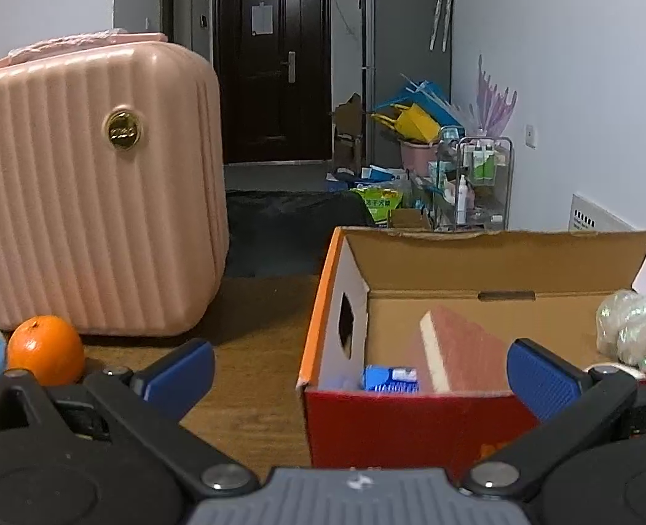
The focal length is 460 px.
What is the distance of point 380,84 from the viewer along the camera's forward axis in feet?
8.84

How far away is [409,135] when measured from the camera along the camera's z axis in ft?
8.12

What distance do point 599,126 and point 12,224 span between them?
1.41 metres

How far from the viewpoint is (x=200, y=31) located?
3788mm

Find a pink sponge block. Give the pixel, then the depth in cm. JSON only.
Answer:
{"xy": [463, 348], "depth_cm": 25.8}

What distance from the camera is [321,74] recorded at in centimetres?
432.9

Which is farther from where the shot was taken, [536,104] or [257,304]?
[536,104]

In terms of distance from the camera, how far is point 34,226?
0.31 m

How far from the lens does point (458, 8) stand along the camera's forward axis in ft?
7.81

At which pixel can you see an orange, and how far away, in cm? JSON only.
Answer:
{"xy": [45, 351], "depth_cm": 28.2}

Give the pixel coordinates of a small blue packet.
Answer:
(391, 379)

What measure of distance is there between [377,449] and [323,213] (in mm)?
937

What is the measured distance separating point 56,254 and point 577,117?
148.0cm

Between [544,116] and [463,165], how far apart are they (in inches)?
16.57

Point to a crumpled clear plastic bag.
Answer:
[638,327]

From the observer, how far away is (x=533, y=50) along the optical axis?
151.9 centimetres

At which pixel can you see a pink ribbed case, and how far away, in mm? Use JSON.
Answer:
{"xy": [64, 189], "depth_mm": 303}

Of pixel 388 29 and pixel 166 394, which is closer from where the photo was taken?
pixel 166 394

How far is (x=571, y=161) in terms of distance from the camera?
4.427 feet

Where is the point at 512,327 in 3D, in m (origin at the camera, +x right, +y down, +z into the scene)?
(0.163, 0.059, 0.374)

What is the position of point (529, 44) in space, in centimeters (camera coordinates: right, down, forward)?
(81.0, -85.9, 154.4)

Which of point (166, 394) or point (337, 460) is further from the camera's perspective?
point (337, 460)
